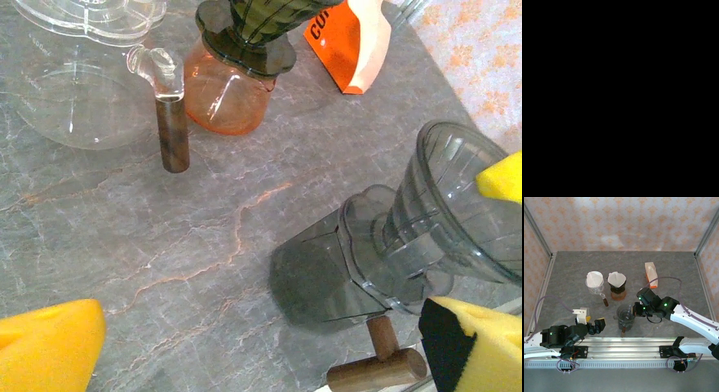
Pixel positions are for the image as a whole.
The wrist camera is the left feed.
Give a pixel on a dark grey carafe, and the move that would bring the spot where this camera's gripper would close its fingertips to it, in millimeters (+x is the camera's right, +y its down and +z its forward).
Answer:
(330, 273), offset (49, 17, 123)

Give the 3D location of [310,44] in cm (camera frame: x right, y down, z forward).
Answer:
(8.6, -24.6, 51.6)

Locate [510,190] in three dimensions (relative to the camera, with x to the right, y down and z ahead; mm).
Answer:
(150, -4, 188)

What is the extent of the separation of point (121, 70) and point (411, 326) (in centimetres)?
40.1

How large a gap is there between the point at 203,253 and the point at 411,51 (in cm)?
69.1

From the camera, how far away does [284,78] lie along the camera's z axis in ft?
1.457

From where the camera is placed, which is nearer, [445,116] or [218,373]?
[218,373]

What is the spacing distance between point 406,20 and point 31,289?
0.929m

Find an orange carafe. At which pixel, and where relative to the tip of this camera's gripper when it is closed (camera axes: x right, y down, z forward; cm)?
(222, 91), offset (-3.5, -13.6, 21.5)

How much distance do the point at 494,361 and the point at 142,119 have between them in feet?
1.020

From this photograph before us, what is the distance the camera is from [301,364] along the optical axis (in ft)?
0.869

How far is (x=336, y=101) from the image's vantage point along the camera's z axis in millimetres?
475

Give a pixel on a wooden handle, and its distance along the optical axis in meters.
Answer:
(377, 370), 0.214 meters

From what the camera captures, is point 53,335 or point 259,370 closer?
point 53,335

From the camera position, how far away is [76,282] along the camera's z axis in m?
0.222

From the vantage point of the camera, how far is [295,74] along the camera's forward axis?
46.1cm

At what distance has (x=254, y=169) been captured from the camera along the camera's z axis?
1.122 ft

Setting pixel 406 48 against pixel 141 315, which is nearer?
pixel 141 315

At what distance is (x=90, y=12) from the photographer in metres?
0.187

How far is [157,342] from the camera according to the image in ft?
0.742
